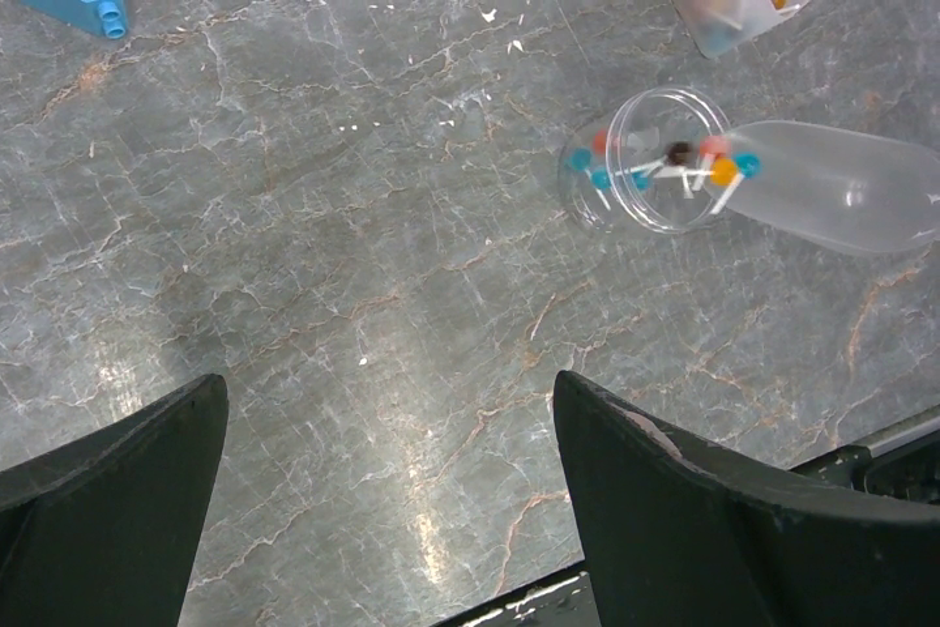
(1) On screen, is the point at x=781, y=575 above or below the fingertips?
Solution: In the image, the point at x=781, y=575 is below the fingertips.
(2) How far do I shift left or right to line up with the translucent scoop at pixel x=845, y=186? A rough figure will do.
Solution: The off-center distance of the translucent scoop at pixel x=845, y=186 from the gripper centerline is 24 cm to the right.
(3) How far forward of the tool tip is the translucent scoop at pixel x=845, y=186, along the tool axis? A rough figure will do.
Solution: In the pointing direction, the distance still to close between the jaws and the translucent scoop at pixel x=845, y=186 is 16 cm.
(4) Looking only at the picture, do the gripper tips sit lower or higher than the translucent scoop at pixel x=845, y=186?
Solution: In the picture, the gripper tips appear lower than the translucent scoop at pixel x=845, y=186.
